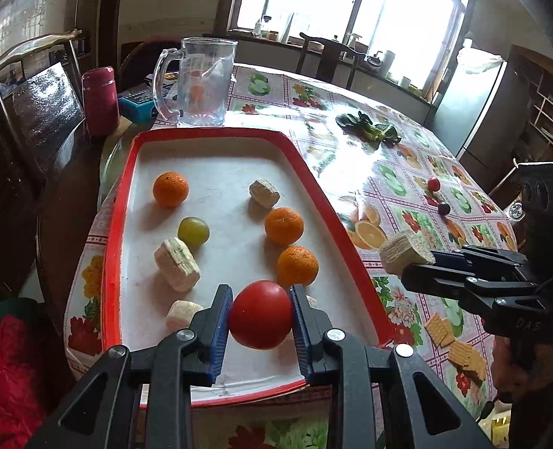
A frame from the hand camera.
**Question:** So how far away from us is the maroon flask located at x=101, y=102 in this picture?
**Answer:** Estimated at 28.5 cm.

**Question:** Assess if the dark fruit located at x=444, y=208 is at a larger distance from the camera than the red tomato located at x=261, y=314.
**Answer:** Yep.

**Question:** Need to know the nearer one: the green grape located at x=194, y=231 or point x=447, y=288.
**Answer:** Point x=447, y=288 is the nearer one.

**Question:** How much further from the lens than the red-rimmed white tray located at x=120, y=225 is point x=397, y=170?
**Answer:** by 25.8 cm

**Question:** So how far away from us is the small red fruit located at x=433, y=183 in this picture?
**Answer:** Depth: 41.3 cm.

**Question:** the depth at point x=431, y=152?
**Answer:** It's roughly 55.3 cm from the lens.

**Question:** please estimate depth for point x=322, y=381
**Answer:** It's 6.6 cm away.

**Question:** If I'm looking through this camera, how far away is point x=281, y=203?
**Answer:** 26.3 cm.

